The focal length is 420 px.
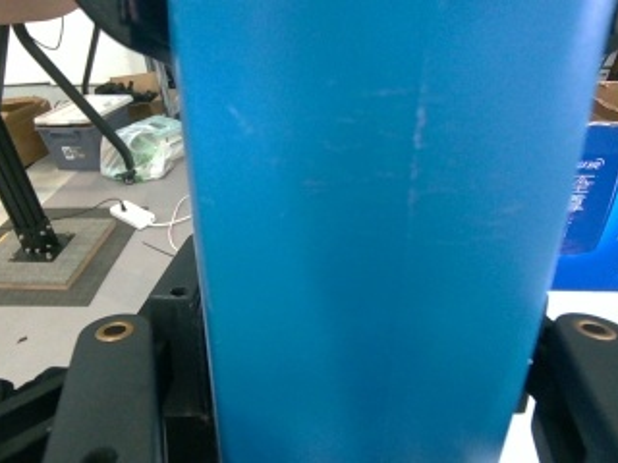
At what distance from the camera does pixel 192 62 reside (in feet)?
0.149

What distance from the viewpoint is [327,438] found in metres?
0.070

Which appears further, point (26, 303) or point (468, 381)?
point (26, 303)

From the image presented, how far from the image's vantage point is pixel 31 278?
146.7cm

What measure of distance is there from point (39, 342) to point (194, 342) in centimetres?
146.7

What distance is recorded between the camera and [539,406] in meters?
0.075

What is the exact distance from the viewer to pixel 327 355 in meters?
0.062

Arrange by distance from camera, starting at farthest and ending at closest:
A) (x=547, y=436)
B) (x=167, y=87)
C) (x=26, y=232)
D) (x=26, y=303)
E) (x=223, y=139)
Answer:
(x=167, y=87) → (x=26, y=232) → (x=26, y=303) → (x=547, y=436) → (x=223, y=139)

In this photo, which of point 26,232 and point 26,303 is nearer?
point 26,303

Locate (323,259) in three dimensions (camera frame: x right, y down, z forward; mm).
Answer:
(2, 4, 56)

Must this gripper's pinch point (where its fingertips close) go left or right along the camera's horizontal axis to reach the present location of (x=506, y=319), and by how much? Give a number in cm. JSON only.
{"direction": "right", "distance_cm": 2.4}

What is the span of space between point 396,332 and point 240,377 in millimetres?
25

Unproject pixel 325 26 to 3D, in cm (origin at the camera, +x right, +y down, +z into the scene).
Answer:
(0.2, -2.2, 4.4)

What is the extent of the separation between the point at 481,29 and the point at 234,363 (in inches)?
2.12

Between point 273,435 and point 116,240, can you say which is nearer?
point 273,435

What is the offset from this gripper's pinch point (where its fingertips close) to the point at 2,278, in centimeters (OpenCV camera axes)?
(-111.8, 16.6, 135.7)

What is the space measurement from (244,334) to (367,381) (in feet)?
0.067

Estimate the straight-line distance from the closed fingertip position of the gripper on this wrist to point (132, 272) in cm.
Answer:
156.1

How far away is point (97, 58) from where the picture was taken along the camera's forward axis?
127.78 inches

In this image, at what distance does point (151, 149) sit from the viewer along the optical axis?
2165mm

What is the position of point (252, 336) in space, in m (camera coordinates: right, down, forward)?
(-0.008, 0.015, 0.061)

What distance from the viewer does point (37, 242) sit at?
1.543m

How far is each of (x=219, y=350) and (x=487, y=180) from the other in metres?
0.044

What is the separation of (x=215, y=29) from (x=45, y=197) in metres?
2.351

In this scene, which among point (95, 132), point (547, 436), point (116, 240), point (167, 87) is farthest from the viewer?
point (167, 87)

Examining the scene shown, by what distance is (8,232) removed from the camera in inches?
67.92

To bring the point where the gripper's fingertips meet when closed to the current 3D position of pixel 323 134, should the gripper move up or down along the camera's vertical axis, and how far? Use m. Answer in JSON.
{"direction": "up", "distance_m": 0.018}
